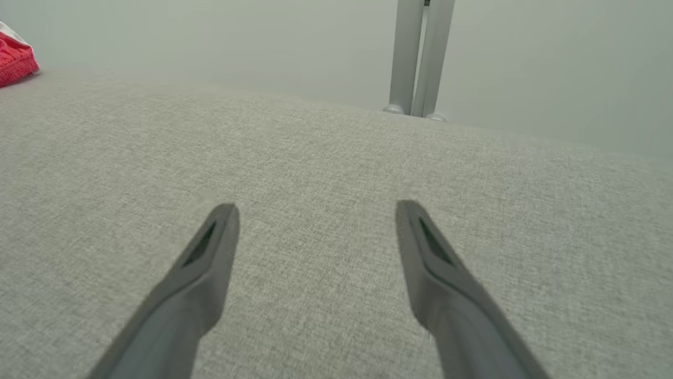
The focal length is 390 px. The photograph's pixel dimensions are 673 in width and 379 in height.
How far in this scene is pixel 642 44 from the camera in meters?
0.495

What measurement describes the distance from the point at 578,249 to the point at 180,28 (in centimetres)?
75.7

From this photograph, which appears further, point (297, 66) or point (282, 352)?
point (297, 66)

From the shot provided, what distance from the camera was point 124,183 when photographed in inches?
8.74

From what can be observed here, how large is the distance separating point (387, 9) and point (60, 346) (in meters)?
0.585

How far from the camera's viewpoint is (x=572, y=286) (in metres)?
0.170

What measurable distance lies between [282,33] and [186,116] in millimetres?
417

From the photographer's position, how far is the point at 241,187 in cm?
22.2

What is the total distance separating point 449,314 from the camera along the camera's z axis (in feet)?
0.259

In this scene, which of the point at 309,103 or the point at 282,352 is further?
the point at 309,103

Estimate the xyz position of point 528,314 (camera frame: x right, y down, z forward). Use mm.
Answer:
(74, 48, 157)

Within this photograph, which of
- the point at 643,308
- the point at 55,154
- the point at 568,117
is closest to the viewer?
the point at 643,308

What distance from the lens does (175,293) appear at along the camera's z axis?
8.0 cm

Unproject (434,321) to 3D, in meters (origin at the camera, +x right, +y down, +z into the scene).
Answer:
(0.020, 0.027, 0.084)

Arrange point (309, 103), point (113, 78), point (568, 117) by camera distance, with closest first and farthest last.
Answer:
point (309, 103), point (113, 78), point (568, 117)

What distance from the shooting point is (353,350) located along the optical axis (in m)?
0.141

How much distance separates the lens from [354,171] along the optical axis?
0.785 feet

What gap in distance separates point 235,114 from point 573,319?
10.24 inches

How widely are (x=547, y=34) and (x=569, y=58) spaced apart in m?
0.043

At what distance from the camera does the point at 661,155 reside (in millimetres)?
546

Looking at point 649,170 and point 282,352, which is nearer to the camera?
point 282,352

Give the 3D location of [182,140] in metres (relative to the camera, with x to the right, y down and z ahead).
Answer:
(-0.108, -0.034, 0.269)

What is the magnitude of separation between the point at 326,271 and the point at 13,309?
0.132 metres
